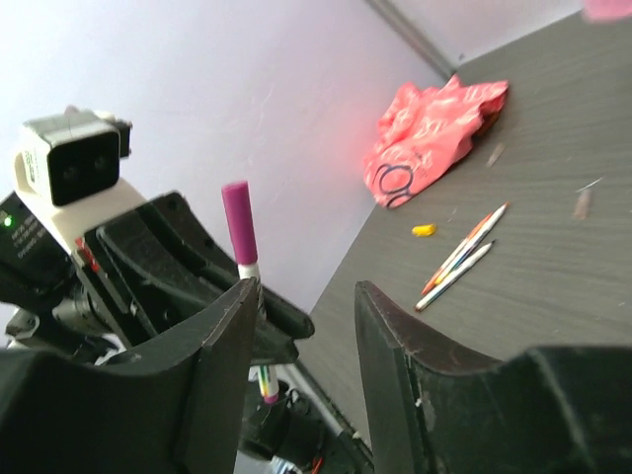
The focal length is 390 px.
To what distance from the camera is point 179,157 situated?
0.72m

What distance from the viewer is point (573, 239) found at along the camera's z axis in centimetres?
38.8

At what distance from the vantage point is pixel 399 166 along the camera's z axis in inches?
26.85

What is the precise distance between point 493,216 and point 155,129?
22.98 inches

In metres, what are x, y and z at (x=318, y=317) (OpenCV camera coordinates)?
(0.015, 0.146, 0.747)

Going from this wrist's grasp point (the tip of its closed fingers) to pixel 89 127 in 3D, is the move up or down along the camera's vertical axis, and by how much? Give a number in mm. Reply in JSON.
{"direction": "up", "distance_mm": 78}

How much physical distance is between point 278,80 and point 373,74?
0.21m

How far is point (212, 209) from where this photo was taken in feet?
2.47

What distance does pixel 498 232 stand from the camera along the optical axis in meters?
0.48

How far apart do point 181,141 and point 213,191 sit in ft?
0.35

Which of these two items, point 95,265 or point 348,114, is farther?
point 348,114

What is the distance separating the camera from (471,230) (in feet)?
1.70

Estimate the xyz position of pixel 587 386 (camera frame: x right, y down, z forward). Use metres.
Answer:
(0.023, 0.012, 0.032)

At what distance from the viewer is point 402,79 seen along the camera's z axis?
862 mm

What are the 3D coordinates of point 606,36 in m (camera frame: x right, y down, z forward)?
(0.394, -0.273, 0.512)

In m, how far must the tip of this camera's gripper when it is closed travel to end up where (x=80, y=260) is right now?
0.14

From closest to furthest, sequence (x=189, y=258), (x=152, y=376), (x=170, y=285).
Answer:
(x=152, y=376) < (x=170, y=285) < (x=189, y=258)

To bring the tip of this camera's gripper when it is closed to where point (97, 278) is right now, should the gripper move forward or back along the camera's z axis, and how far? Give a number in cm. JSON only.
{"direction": "forward", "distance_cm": 6.7}

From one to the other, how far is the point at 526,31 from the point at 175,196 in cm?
74.8

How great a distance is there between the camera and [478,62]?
77.5 cm

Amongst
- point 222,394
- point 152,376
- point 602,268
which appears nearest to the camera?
point 152,376

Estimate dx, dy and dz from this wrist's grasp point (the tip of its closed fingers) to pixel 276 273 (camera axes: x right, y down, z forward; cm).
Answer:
(-6.8, 4.8, 66.5)

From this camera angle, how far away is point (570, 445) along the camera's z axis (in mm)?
32

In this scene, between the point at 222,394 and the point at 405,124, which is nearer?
the point at 222,394

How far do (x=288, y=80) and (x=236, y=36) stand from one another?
4.98 inches

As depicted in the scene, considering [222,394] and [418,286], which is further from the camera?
[418,286]

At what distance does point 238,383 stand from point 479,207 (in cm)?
49.8
